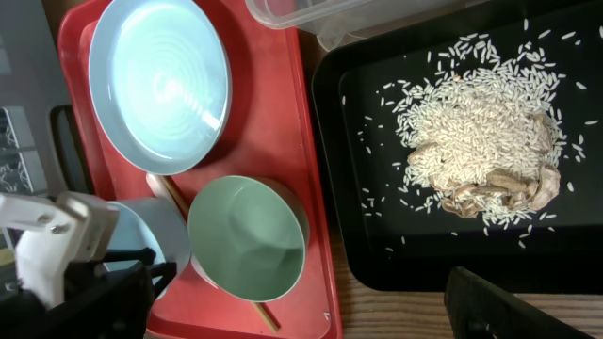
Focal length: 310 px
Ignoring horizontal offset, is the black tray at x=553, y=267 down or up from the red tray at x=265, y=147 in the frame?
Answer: Down.
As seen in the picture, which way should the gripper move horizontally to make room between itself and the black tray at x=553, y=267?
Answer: Left.
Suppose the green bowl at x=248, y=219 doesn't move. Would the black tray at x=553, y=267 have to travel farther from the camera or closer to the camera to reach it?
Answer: Farther.
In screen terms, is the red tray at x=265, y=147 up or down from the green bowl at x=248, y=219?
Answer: Up.
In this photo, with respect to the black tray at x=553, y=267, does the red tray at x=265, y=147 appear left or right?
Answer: Left.
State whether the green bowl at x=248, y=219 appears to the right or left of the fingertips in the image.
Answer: Left.
